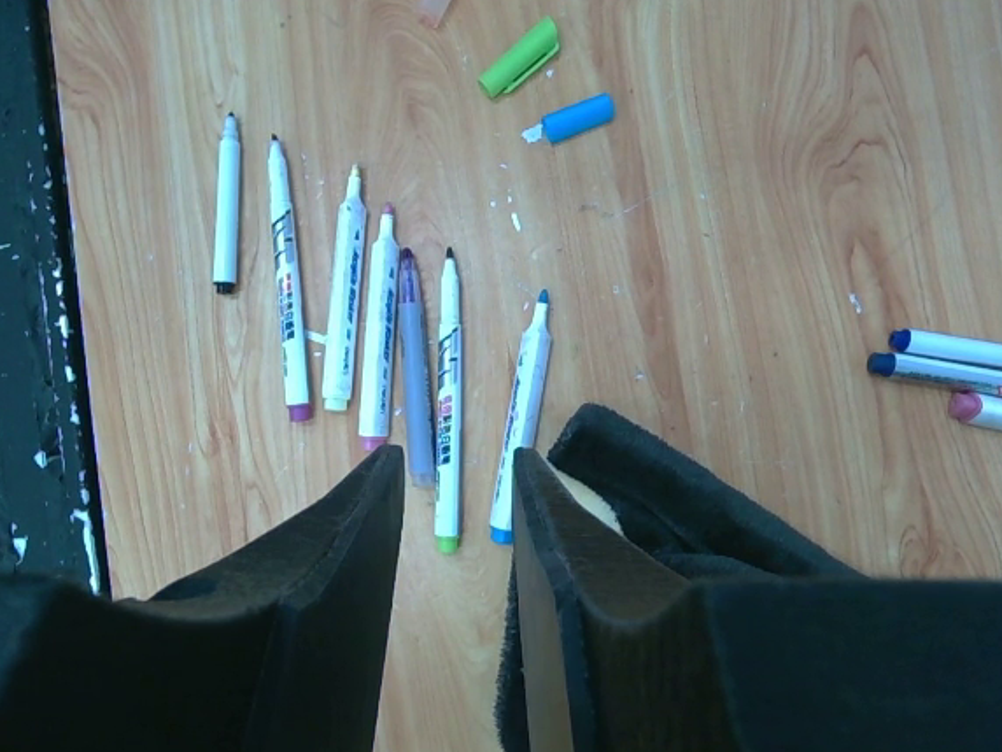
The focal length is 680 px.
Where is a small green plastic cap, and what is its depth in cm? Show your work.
Pixel: (538, 46)
Endpoints: (487, 92), (556, 30)
Size in pixels = sqrt((556 - 487)**2 + (92 - 30)**2) = 93 px
Actual size ~ 4.1 cm
Distance = focal length * actual size / size in pixels = 680 * 4.1 / 93 = 30.0 cm
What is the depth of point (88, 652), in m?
0.038
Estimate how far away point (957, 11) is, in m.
0.297
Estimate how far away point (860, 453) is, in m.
0.291
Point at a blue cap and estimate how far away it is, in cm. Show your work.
Pixel: (589, 113)
Endpoints: (544, 131), (614, 105)
Size in pixels = sqrt((614 - 544)**2 + (131 - 105)**2) = 75 px
Actual size ~ 3.3 cm
Distance = focal length * actual size / size in pixels = 680 * 3.3 / 75 = 29.9 cm
